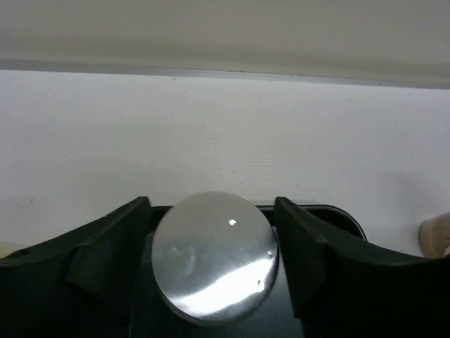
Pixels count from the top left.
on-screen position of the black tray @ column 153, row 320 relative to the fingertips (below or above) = Below
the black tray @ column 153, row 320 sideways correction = Left: 5.3 centimetres
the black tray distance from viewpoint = 23.7 centimetres
